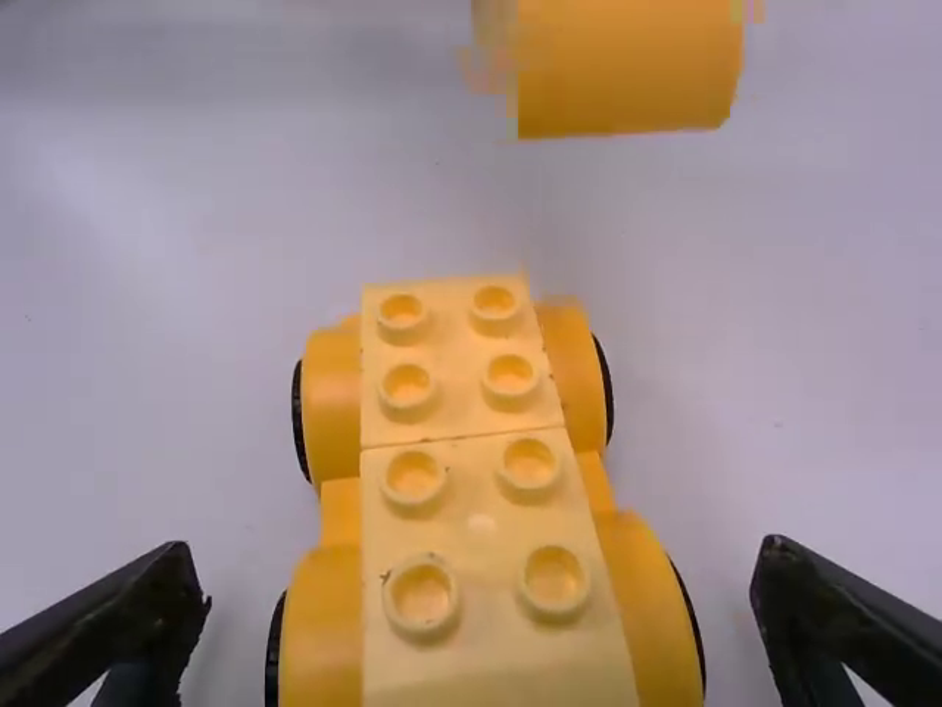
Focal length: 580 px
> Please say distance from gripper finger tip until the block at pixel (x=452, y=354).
36 mm
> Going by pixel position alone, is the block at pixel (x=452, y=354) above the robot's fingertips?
yes
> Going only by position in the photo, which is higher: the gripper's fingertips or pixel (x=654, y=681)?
the gripper's fingertips
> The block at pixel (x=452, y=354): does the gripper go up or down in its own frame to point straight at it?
up
